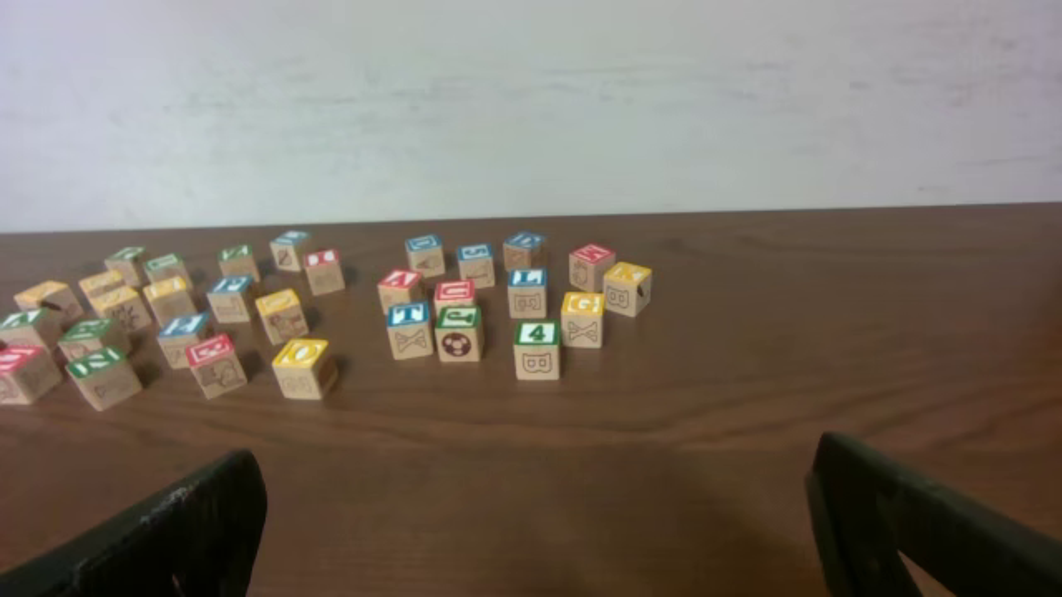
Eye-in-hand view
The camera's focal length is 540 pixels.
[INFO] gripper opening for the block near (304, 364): 4.0 cm
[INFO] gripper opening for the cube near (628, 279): 3.7 cm
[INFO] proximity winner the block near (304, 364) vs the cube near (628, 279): The block
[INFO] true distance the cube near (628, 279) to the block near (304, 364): 24.6 cm
